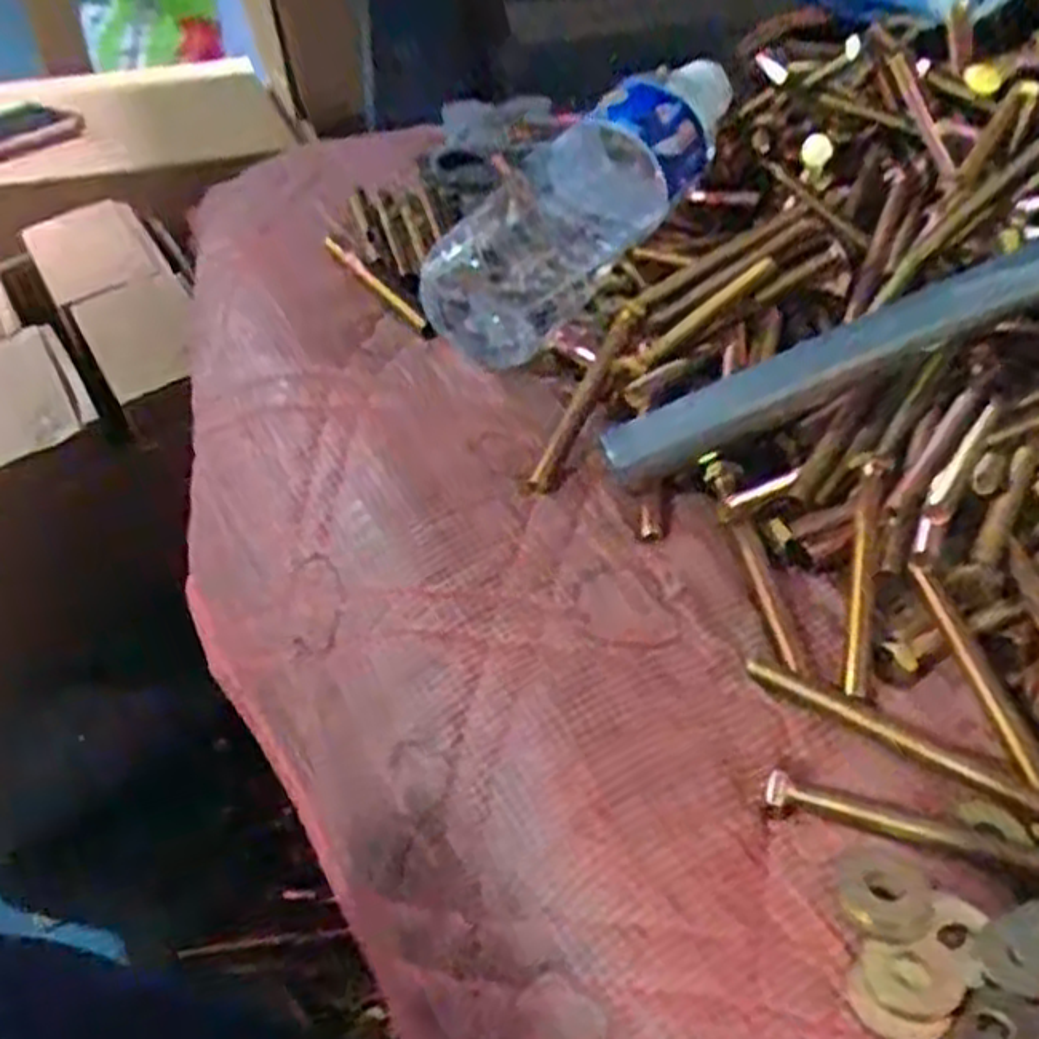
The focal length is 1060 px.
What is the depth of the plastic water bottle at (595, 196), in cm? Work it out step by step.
Opposite edges: (721, 64), (448, 342)
Actual span ≈ 18.9 cm
Span in the image = √((721 − 448)² + (342 − 64)²) = 390 px
Depth = focal length × actual span / span in the image = 1060 × 18.9 / 390 = 51.4 cm
